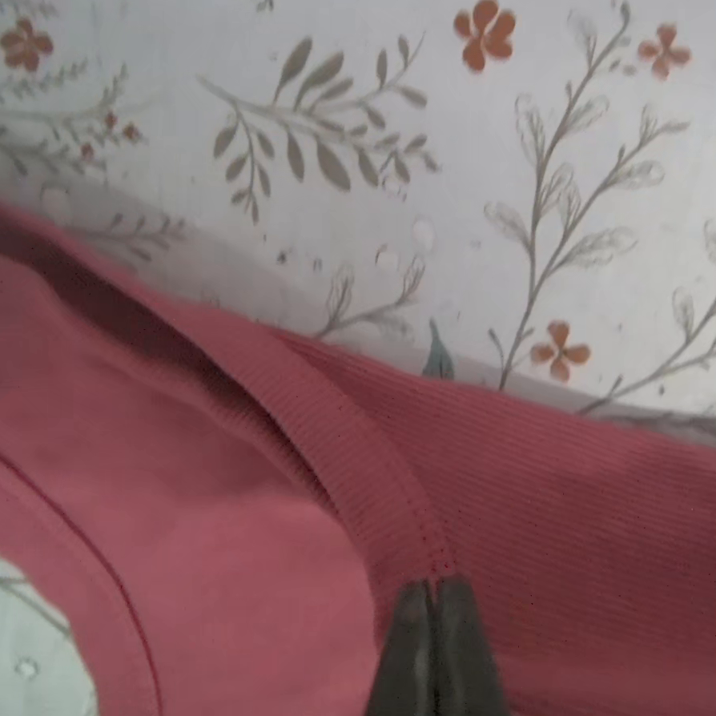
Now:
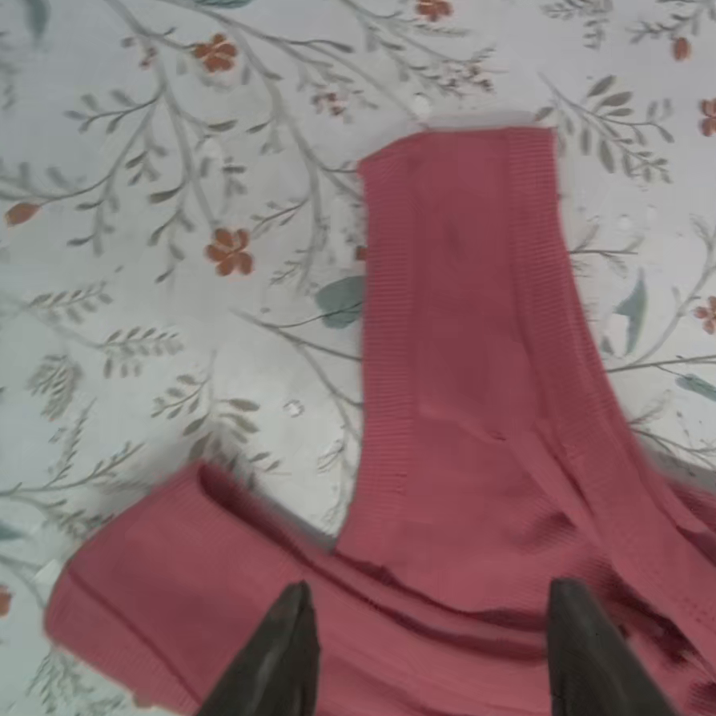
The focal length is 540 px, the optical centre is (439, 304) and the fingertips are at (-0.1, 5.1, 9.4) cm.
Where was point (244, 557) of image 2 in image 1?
out of view
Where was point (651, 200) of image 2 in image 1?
[418, 209]
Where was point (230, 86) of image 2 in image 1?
out of view
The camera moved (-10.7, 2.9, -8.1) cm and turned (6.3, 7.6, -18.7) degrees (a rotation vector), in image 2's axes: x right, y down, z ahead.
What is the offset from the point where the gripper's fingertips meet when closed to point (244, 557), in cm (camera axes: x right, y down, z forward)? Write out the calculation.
In image 1: out of view, so can't triangulate
Estimated depth: about 18.5 cm
Right of the camera: about -6.6 cm
Down from the camera: about 8.1 cm
Offset = (right, down, depth) - fingertips = (-6.6, 8.1, 18.5) - (-0.1, 5.1, 9.4) = (-6.5, 3.0, 9.1) cm
If I closed now, would that point be between the fingertips? no
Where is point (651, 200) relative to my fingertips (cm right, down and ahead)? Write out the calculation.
In image 1: (418, 209)
Lens distortion: small
Without the rotation = (418, 209) rotated by (-6.3, -7.6, 18.7) degrees = (370, 254)
Shift in x = 370 - 651 = -281 px
Pixels from centre = 370 - 439 = -69 px
Depth = (focal length * move right - pixels from centre * move ahead) / shift = (540 * (-10.7) - (-69) * (-8.1)) / (-281) = (-5778 - 558.9) / (-281) = -6336.9 / (-281) = 22.6 cm
Right of the camera: about 8.9 cm
Down from the camera: about -4.1 cm
Offset = (right, down, depth) - fingertips = (8.9, -4.1, 22.6) - (-0.1, 5.1, 9.4) = (9.0, -9.2, 13.2) cm
If I closed now, would that point be between the fingertips? no
